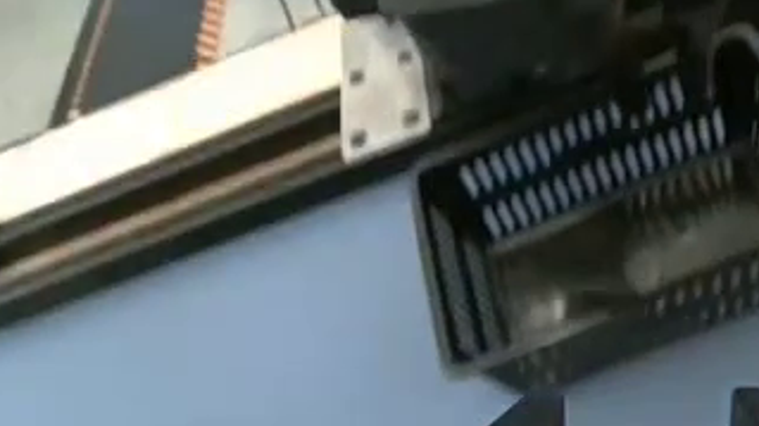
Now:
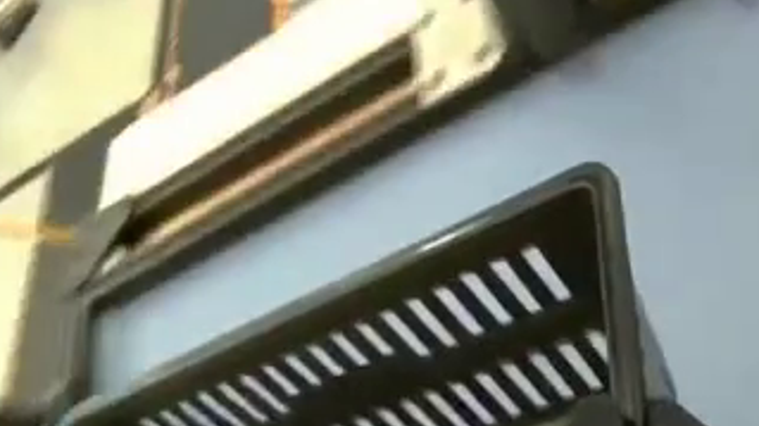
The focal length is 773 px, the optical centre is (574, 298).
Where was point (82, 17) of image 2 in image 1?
out of view
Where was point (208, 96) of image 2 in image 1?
[106, 127]
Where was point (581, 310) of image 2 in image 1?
moved
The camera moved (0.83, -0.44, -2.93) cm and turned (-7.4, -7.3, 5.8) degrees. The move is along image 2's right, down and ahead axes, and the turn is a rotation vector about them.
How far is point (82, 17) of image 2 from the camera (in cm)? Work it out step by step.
In image 1: out of view, so can't triangulate
Depth ≈ 281.3 cm
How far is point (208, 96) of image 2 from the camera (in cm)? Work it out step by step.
In image 1: (106, 127)
Lens distortion: small
Without the rotation = (106, 127) rotated by (7.4, 7.3, -5.8) degrees = (200, 77)
Shift in y = 77 - 96 = -19 px
Pixels from centre = 77 - 298 = -221 px
Depth = (focal length * move down - pixels from centre * move ahead) / shift = (773 * (-0.44) - (-221) * (-2.93)) / (-19) = (-340.12 - 647.53) / (-19) = -987.65 / (-19) = 52.0 cm
